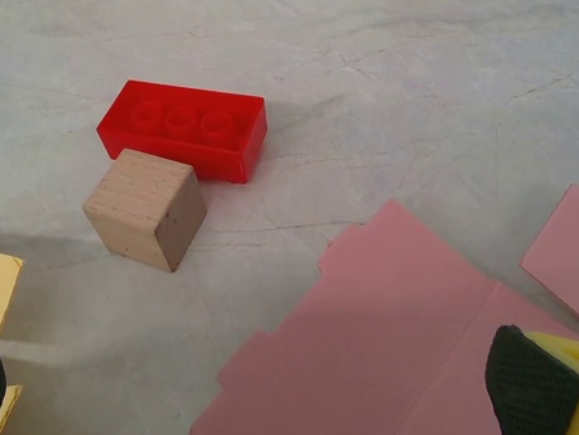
> What's the lateral misalignment of the flat pink paper cutout relative to the jaws (cm)? Just the number. Use signs: + is right.
+4.9
> To line the hand up with the red brick, how far left or right, and how far up or down (cm)? Just the number. Use signs: + is right and up.
[-2.4, +0.0]
> Self-check: in my camera frame, up or down to aim at the flat pink paper cutout?
down
> Does the wooden cube lie on the left-hand or right-hand side of the gripper?
left
> How far is the wooden cube beyond where the jaws currently end, along the gripper axis (cm)? Just the number.
7.9
> How deep is the red brick relative to the fingertips, in the gripper's pointing direction (cm)? Just the number.
11.9
